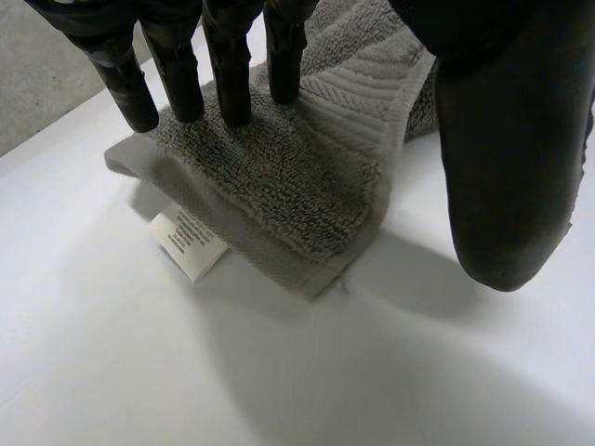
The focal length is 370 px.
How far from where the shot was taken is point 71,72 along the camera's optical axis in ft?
1.882

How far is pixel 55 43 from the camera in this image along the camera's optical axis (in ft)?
1.801

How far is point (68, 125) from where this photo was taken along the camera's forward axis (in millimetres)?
510

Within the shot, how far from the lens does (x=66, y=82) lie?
1.883 feet

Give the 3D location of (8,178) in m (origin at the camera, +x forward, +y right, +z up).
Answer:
(0.433, -0.347, 0.057)

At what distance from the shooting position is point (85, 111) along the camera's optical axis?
53.6 centimetres

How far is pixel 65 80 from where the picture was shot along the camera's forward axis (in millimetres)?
573

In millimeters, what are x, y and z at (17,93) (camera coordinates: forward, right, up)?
(543, -422, 200)

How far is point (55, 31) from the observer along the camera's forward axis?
0.544 m

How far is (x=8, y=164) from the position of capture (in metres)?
0.489

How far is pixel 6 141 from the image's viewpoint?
556mm

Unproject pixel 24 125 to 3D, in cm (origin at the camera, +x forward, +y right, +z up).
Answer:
(56.2, -42.6, 15.6)
